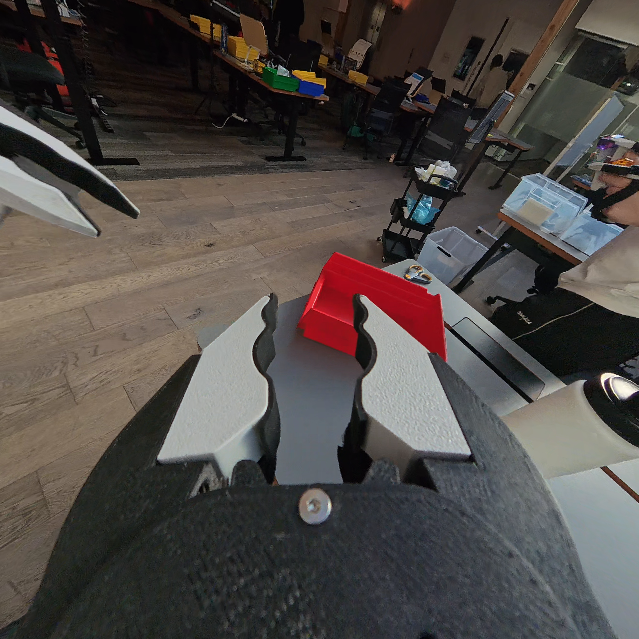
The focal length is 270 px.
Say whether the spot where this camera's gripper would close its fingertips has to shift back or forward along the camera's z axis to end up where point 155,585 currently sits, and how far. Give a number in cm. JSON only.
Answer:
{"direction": "back", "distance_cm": 11.2}

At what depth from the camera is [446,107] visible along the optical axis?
11.195 feet

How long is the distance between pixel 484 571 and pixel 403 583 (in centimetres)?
1.3

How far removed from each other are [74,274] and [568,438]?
1.928 meters

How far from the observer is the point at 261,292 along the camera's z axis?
1.685m

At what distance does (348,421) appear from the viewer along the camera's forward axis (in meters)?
0.488

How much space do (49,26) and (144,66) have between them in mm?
3618

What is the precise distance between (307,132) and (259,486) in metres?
5.191

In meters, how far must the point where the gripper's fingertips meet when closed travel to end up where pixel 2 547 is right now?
1.262

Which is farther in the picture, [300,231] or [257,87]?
[257,87]

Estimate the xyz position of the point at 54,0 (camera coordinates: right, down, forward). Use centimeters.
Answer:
(-148.7, -179.3, 150.6)

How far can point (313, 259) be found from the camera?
2.066 metres

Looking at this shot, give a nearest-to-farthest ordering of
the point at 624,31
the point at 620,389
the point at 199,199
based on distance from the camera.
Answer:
the point at 620,389
the point at 199,199
the point at 624,31

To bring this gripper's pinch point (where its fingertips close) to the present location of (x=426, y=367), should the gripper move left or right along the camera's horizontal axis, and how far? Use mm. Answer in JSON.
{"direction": "right", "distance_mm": 37}

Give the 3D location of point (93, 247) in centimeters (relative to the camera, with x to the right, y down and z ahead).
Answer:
(-130.7, -41.6, 154.9)

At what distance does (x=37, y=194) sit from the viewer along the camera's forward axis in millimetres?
147

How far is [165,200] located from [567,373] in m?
2.661

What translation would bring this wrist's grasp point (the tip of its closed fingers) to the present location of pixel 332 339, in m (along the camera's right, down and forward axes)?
(0.029, 0.055, 0.408)

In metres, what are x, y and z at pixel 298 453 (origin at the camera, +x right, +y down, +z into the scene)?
(-0.034, 0.216, 0.430)

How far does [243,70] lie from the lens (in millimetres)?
2670

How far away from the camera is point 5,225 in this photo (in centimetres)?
147.6

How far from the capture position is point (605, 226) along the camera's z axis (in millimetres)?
1447

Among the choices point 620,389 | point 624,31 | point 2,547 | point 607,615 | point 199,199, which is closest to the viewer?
point 620,389

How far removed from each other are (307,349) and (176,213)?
192.6 cm

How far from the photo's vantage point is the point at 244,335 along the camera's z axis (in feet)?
0.334

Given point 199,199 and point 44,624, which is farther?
point 199,199

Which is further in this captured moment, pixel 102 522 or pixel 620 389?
pixel 620 389
